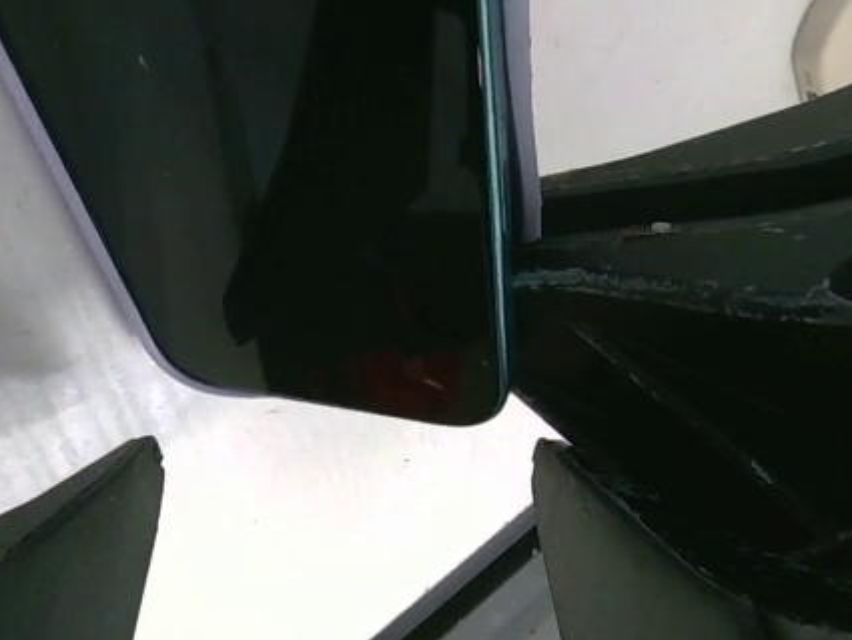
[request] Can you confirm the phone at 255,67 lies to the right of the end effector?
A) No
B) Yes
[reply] A
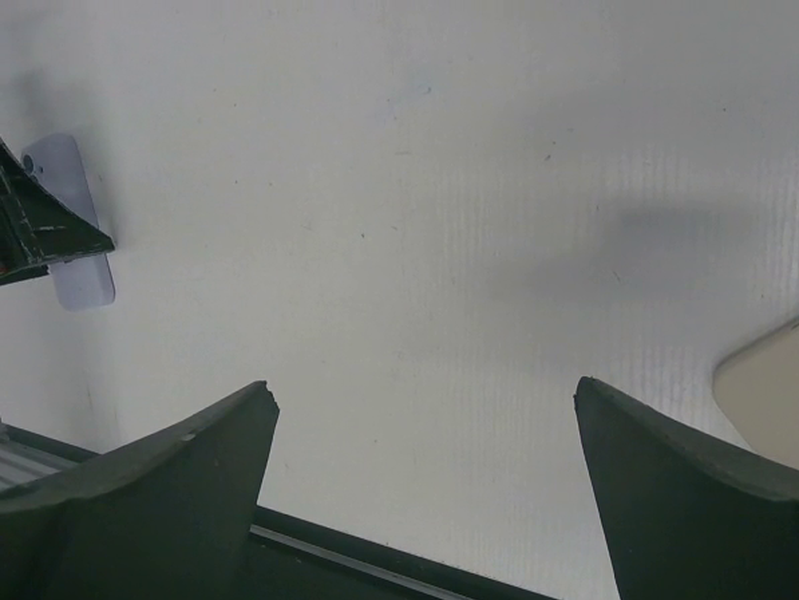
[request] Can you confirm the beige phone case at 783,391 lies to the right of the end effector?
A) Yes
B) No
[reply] A
